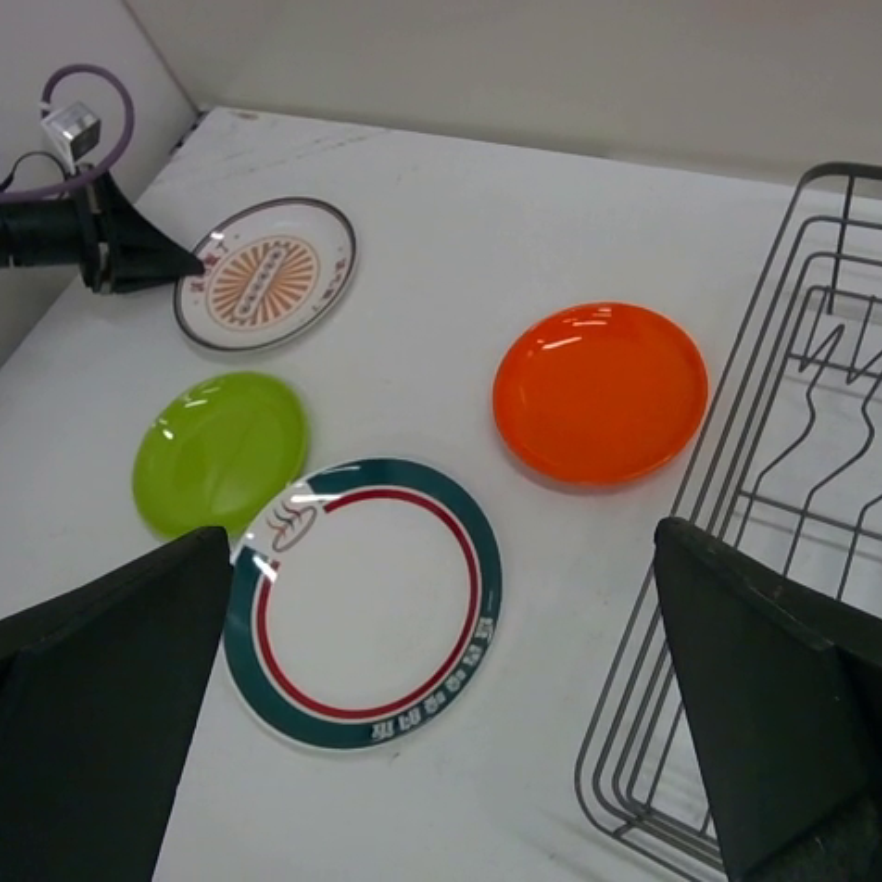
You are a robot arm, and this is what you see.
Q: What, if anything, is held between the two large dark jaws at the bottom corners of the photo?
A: Nothing
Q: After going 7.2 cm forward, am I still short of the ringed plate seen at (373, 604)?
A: yep
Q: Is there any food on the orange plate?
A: No, the orange plate is empty.
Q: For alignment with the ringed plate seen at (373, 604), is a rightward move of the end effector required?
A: nope
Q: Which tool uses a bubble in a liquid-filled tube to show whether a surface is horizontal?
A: A spirit level uses a bubble to show whether a surface is horizontal.
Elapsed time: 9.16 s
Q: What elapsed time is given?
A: 9.16 s
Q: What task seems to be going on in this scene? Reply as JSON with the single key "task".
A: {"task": "placing plates into a wire dish rack"}
